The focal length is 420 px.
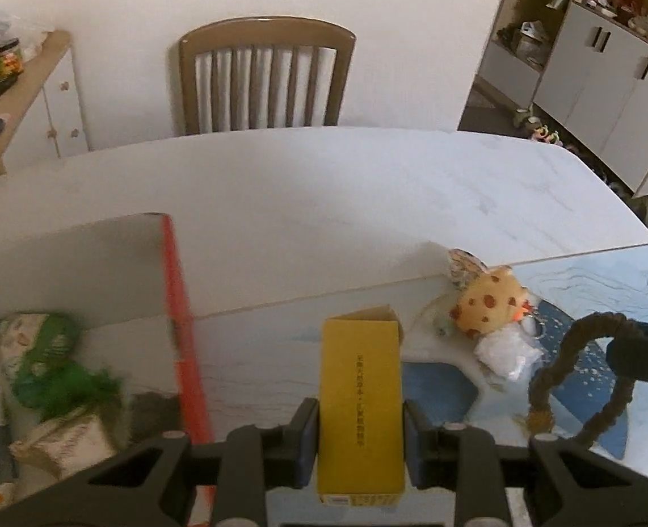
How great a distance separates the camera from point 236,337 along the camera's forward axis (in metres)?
0.33

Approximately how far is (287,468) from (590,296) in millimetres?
443

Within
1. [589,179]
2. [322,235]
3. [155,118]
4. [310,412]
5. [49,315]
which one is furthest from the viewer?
[155,118]

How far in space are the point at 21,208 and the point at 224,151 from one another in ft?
0.88

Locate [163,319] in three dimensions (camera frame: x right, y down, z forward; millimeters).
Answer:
(-133, 43, 329)

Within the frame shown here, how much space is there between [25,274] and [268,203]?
0.26m

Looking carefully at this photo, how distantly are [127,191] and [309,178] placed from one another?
0.21 metres

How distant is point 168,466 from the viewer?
0.08 meters

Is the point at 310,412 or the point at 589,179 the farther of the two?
the point at 589,179

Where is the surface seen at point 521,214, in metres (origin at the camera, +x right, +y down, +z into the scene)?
(0.247, -0.067, 0.492)

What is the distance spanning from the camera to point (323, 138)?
0.55 metres

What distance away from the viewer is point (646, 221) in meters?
0.58

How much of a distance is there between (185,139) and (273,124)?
645 mm

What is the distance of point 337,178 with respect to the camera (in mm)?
491

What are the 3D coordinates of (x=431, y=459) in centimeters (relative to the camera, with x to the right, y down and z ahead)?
(2.5, 4.7, 9.2)

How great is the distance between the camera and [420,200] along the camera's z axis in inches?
18.95

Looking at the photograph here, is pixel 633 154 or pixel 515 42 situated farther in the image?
pixel 515 42

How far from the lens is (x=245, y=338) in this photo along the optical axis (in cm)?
33.1

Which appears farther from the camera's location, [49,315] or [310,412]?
[49,315]

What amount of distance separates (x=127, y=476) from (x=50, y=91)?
90.0 cm

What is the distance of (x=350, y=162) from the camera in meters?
0.52

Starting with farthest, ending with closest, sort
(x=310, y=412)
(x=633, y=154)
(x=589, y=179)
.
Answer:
(x=633, y=154) > (x=589, y=179) > (x=310, y=412)

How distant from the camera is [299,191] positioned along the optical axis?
467 mm
